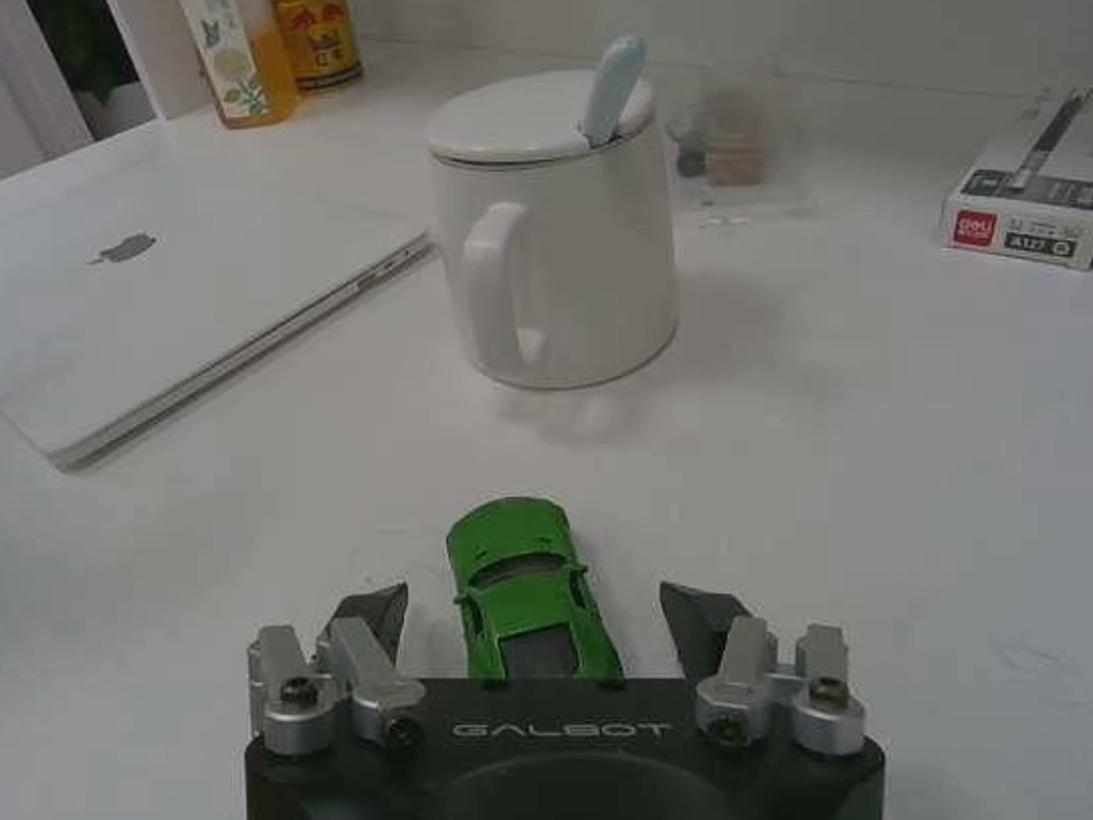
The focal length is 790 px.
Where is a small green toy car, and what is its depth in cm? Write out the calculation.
Pixel: (528, 596)
Edges: (460, 608), (589, 583)
Apparent size = sqrt((589 - 460)**2 + (608 - 583)**2) = 131 px
Actual size ~ 3.6 cm
Distance from the camera = focal length * actual size / apparent size = 790 * 3.6 / 131 = 21.7 cm
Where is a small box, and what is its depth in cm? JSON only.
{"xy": [1051, 180], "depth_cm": 32.7}
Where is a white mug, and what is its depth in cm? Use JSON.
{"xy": [556, 221], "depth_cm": 26.4}
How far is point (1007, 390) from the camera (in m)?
0.27
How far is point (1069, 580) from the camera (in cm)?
21.1
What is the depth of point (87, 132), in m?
2.33
